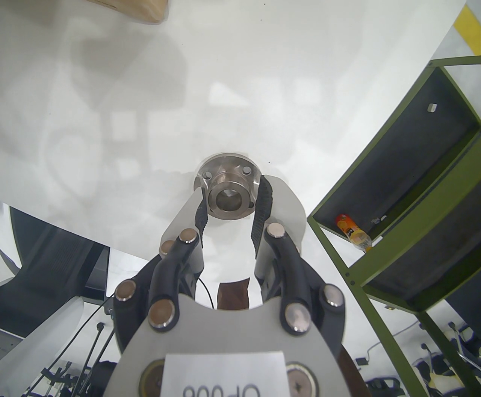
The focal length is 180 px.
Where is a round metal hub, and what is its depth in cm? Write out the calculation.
Position in the image: (225, 176)
Opposite edges: (220, 219), (232, 153)
Apparent size = √((232 - 220)² + (219 - 153)²) = 67 px
Actual size ≈ 4.9 cm
Depth = focal length · actual size / apparent size = 180 · 4.9 / 67 = 13.2 cm
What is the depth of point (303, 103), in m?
0.117
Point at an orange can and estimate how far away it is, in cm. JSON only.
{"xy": [351, 227], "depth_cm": 68.9}
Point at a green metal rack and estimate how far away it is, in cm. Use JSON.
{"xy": [413, 211], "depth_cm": 39.1}
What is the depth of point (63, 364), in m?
1.776
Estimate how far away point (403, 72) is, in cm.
10.5
